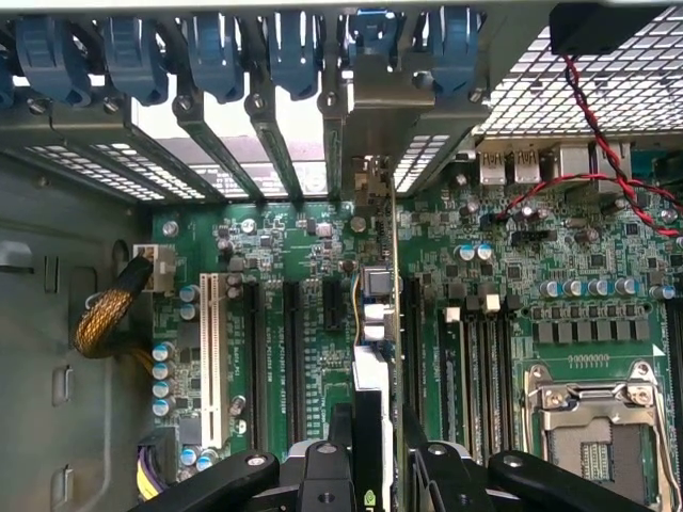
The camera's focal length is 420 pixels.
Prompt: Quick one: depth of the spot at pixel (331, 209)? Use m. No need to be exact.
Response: ~0.23 metres.

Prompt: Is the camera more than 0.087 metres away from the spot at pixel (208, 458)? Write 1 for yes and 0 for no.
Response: 1

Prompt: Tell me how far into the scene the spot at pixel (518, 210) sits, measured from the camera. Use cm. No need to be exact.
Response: ~22 centimetres.

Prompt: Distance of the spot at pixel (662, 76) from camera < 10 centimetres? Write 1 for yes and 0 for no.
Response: 0

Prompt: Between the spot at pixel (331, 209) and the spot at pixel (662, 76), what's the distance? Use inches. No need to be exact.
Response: ~6 inches.

